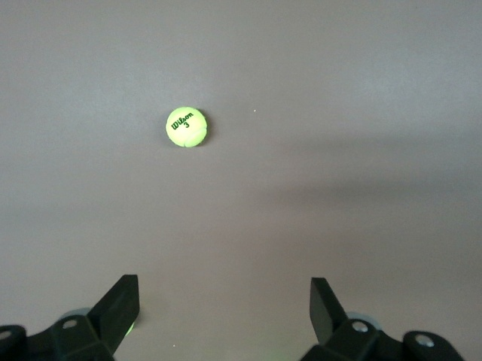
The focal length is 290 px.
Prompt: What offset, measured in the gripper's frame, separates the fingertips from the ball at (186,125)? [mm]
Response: left: 83, up: 129, forward: 323

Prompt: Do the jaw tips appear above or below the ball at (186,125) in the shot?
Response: below

